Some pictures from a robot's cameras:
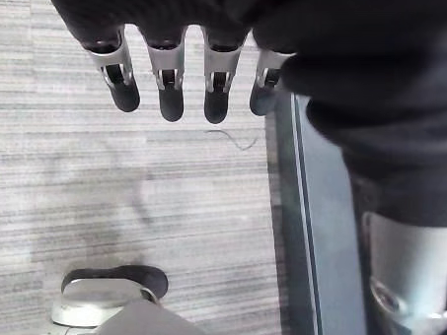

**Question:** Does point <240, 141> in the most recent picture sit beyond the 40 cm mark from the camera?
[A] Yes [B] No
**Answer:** [A]

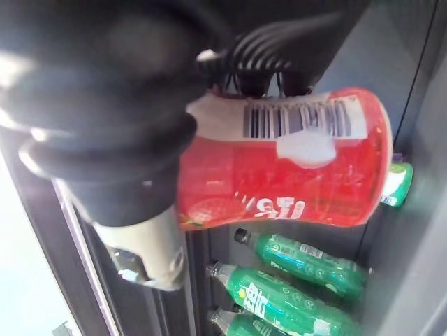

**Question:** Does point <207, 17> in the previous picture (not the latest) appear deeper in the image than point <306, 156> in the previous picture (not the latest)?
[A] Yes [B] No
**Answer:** [B]

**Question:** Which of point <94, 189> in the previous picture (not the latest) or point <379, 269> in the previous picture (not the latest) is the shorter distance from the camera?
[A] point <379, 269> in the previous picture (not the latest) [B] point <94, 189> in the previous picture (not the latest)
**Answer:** [A]

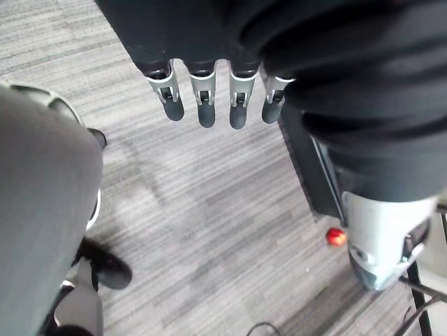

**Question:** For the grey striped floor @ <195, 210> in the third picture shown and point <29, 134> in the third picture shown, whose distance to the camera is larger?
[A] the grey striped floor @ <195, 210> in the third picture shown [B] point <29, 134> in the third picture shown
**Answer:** [A]

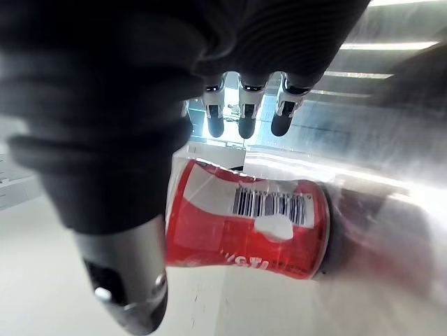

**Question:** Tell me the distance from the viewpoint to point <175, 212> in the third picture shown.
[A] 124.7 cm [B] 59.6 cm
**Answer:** [B]

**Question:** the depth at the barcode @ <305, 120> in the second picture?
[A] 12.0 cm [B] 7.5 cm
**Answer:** [B]

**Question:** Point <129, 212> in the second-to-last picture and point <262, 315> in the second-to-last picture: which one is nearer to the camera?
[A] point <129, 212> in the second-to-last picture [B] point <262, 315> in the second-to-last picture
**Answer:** [A]

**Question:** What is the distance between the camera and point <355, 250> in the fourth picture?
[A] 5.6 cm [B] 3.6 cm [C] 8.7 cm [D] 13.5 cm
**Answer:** [D]

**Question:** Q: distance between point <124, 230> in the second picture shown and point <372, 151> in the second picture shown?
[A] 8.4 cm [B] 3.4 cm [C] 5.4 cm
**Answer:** [A]

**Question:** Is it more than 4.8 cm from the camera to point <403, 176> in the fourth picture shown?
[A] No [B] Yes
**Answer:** [B]

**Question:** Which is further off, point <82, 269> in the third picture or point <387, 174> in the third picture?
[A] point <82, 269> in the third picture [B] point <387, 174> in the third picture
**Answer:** [A]

